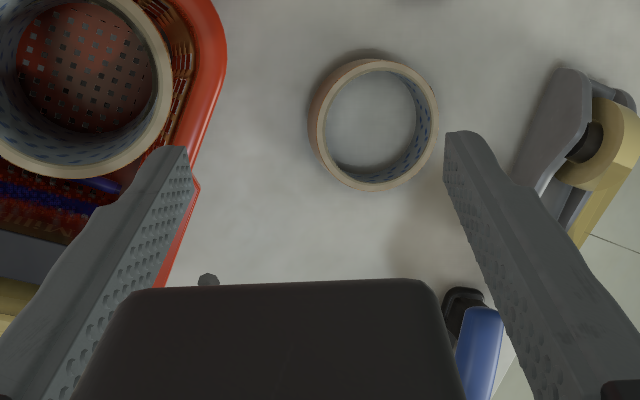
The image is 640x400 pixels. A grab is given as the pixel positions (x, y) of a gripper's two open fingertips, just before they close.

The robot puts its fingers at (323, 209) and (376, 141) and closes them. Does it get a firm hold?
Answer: Yes

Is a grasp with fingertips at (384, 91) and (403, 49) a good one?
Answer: Yes

